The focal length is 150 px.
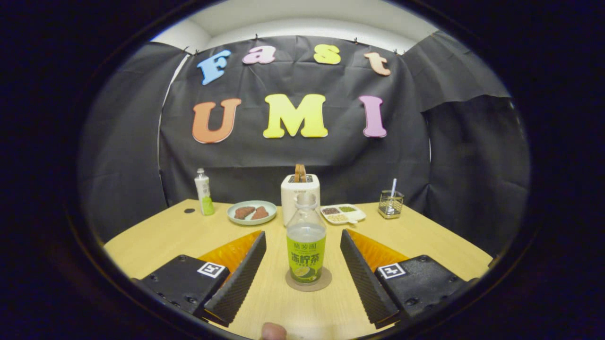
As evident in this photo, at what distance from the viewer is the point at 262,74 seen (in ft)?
2.30

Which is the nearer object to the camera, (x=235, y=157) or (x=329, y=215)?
(x=329, y=215)

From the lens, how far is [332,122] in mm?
756

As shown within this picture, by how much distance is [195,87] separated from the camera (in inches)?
25.11

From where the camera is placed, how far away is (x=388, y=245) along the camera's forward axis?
31.9 centimetres

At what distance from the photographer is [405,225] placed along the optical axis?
41.6cm

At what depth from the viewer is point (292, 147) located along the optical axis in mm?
753

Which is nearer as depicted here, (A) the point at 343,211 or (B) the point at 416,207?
(A) the point at 343,211

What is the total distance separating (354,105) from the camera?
2.450 ft

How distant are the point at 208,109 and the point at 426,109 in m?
1.40

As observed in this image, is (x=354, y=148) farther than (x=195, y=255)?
Yes

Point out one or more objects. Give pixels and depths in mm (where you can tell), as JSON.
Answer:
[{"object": "small glass holder", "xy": [391, 204]}, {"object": "round coaster", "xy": [308, 284], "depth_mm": 215}, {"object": "wooden table", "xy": [156, 241]}, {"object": "plate", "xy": [252, 212], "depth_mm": 575}, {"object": "divided dish", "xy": [343, 213], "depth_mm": 543}, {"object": "bottle", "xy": [306, 245], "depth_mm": 201}]

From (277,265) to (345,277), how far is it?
6.08 inches

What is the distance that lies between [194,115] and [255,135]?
1.539ft

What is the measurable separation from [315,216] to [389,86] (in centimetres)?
103.1

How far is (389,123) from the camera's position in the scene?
770 mm

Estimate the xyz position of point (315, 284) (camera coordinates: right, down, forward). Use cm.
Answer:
(1.8, 24.9, 21.8)

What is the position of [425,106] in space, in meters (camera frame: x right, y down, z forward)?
(0.814, -0.520, 0.693)
